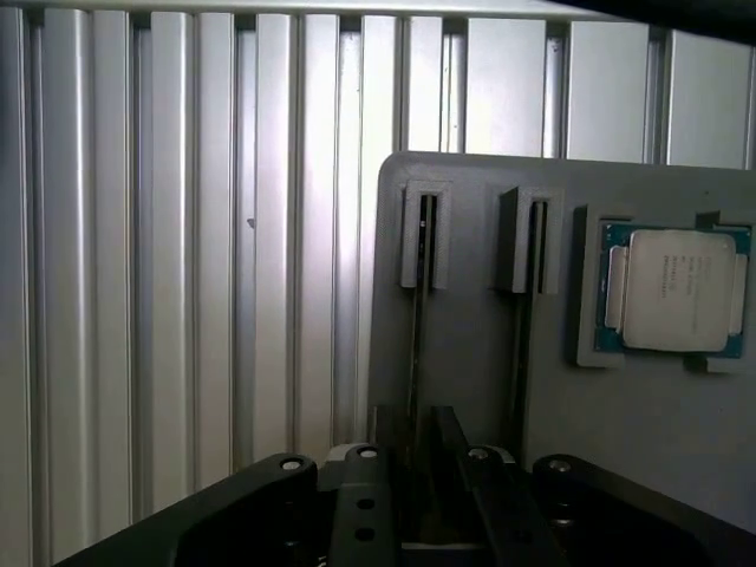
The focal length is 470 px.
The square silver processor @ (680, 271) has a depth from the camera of one hundred sixty millimetres.
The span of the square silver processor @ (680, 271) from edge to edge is thirty-nine millimetres.
